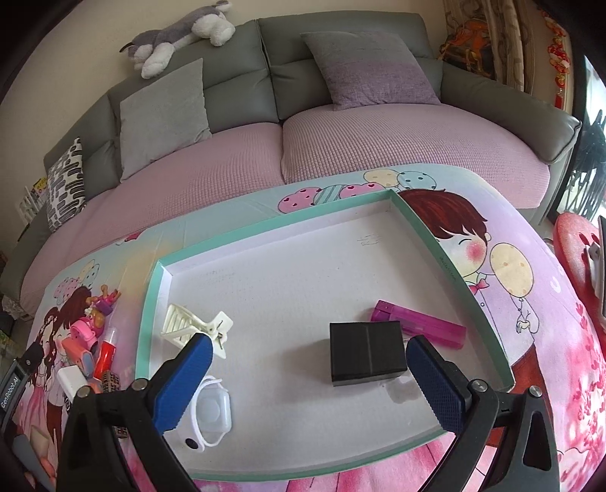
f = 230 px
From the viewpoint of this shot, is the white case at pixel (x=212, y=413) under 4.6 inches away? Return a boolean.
False
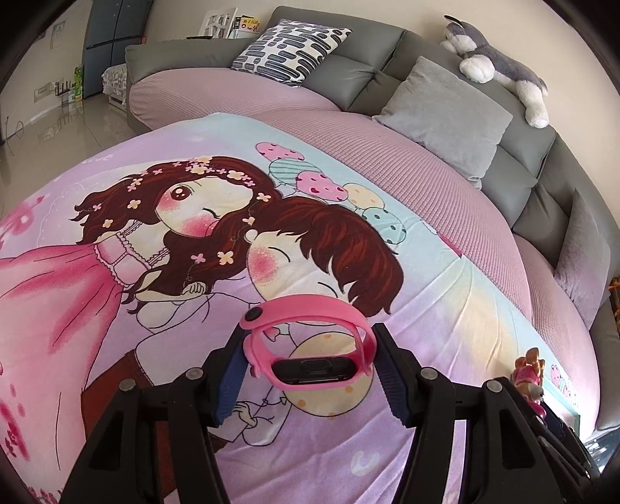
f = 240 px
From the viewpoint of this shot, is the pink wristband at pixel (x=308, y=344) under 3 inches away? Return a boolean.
False
